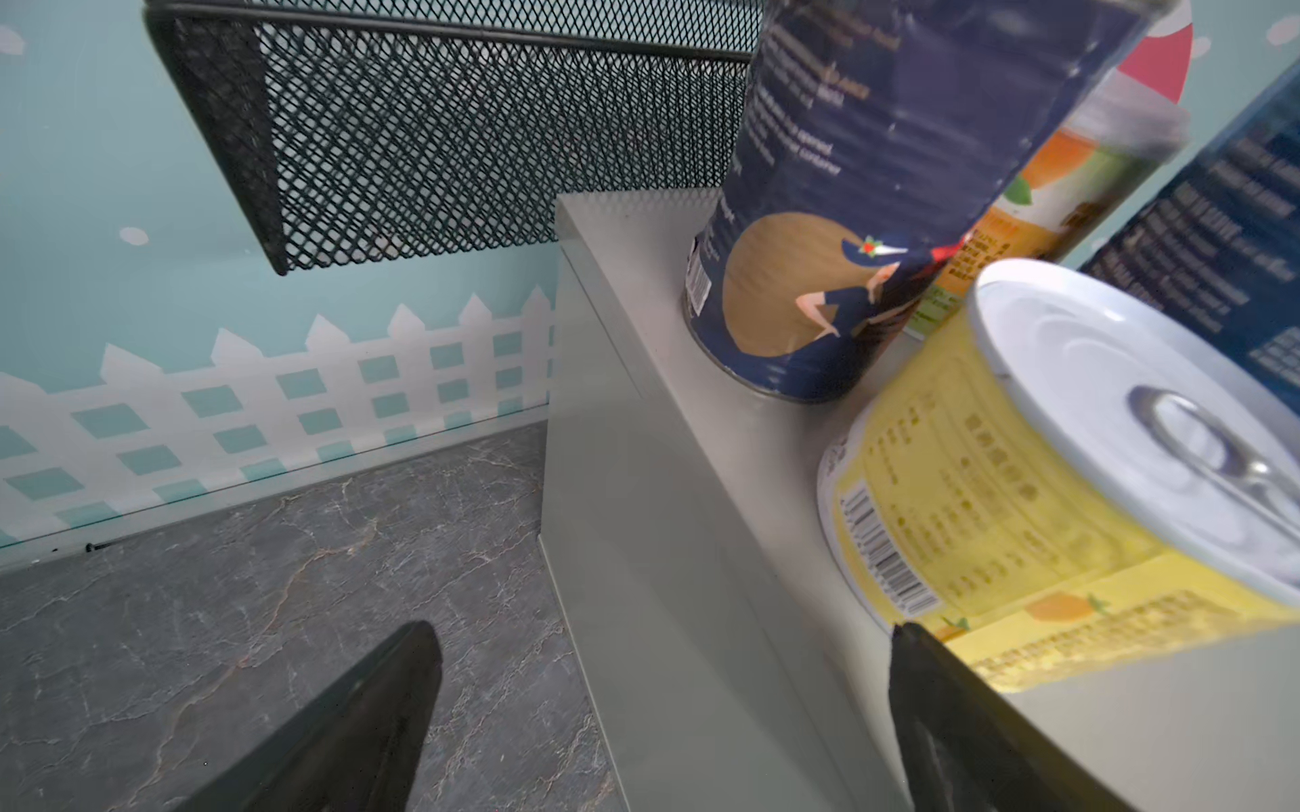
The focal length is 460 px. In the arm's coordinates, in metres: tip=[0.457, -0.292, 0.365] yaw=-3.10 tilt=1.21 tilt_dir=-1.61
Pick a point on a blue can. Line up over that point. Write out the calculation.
Blue can: at (904, 103)
Going straight down, the gripper lands at: (553, 786)
Offset right in the image: about 0.032 m
Offset up in the image: about 0.074 m
Image right, in the arm's axes = (cos(yaw), sin(yaw)) = (cos(-3.10), sin(-3.10)) = (-0.999, -0.042)
Image up, in the arm's axes = (-sin(yaw), cos(yaw)) = (0.042, -0.999)
Move = offset right * image right + offset up * image up = 0.032 * (-0.999, -0.042) + 0.074 * (0.042, -0.999) = (-0.029, -0.075) m
Goal = tip + move = (0.457, -0.292) + (-0.029, -0.075) = (0.428, -0.367) m
Length of the move = sqrt((-0.029)^2 + (-0.075)^2) = 0.080 m
Lined up already (within 0.02 m)? 0.080 >= 0.02, so no
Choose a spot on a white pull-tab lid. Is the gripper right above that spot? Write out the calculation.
White pull-tab lid: at (1148, 427)
Going straight down, the gripper lands at: (553, 786)
Offset right in the image: about 0.078 m
Offset up in the image: about 0.024 m
Image right, in the arm's axes = (cos(yaw), sin(yaw)) = (cos(-3.10), sin(-3.10)) = (-0.999, -0.042)
Image up, in the arm's axes = (-sin(yaw), cos(yaw)) = (0.042, -0.999)
Move = offset right * image right + offset up * image up = 0.078 * (-0.999, -0.042) + 0.024 * (0.042, -0.999) = (-0.077, -0.027) m
Goal = tip + move = (0.457, -0.292) + (-0.077, -0.027) = (0.380, -0.319) m
Length of the move = sqrt((-0.077)^2 + (-0.027)^2) = 0.082 m
Lined up (within 0.02 m)? 0.082 >= 0.02, so no
